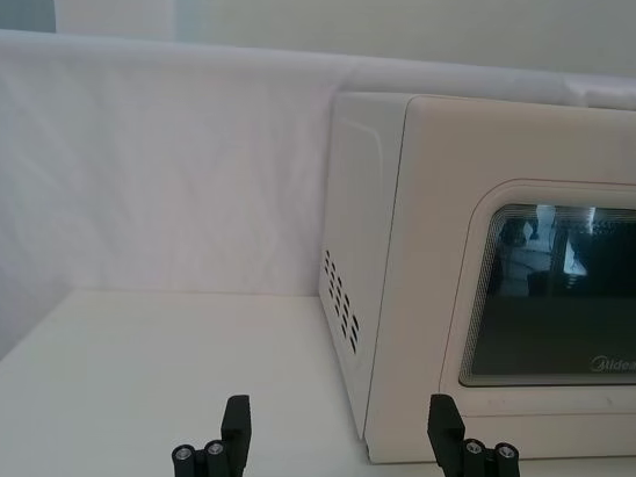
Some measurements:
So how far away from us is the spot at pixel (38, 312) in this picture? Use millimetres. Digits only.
576
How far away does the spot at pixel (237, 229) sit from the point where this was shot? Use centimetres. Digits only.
57.0
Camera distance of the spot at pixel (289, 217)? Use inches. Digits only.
22.5
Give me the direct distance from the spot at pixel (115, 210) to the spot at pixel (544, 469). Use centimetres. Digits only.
50.5
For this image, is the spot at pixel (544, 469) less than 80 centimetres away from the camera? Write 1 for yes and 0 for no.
1
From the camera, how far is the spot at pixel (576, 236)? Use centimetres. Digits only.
27.4
